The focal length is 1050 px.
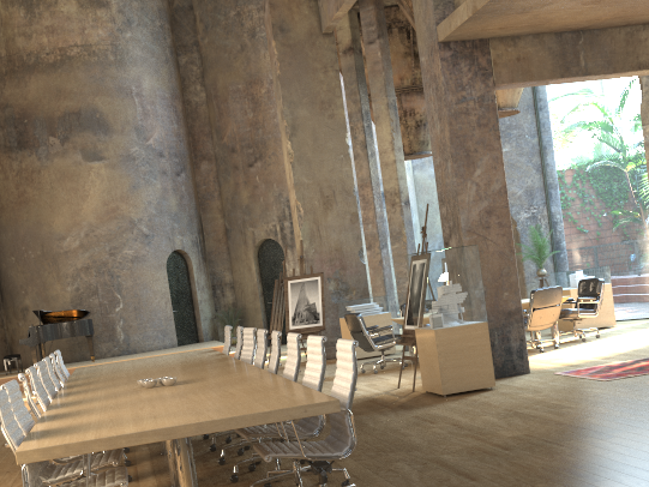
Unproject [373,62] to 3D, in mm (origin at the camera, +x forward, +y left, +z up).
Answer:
(18339, -846, 3042)

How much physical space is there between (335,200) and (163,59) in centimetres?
896

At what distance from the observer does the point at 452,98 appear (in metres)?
12.1

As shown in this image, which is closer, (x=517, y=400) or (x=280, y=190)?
(x=517, y=400)

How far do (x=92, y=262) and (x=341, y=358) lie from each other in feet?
62.4

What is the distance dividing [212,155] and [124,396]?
1989 cm

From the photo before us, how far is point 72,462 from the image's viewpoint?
277 inches

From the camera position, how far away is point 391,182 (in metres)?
18.2

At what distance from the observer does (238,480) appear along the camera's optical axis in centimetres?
763

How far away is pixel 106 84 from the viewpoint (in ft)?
81.2

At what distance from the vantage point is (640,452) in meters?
6.63

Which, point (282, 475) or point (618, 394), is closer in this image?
point (282, 475)

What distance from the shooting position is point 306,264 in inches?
737

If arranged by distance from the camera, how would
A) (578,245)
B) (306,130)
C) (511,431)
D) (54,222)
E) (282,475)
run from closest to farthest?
(282,475)
(511,431)
(306,130)
(54,222)
(578,245)

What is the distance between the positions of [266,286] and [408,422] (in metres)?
16.8

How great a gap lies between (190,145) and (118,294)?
4.53m

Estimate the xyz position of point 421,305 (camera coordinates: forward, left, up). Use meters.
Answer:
(49.33, -4.56, -2.91)

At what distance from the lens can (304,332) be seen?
665 inches

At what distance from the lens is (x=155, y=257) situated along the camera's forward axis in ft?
81.7

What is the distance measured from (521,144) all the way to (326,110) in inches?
139

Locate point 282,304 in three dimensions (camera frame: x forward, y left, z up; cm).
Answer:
(1913, 76, -110)

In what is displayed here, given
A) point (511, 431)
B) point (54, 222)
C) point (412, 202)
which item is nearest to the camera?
point (511, 431)
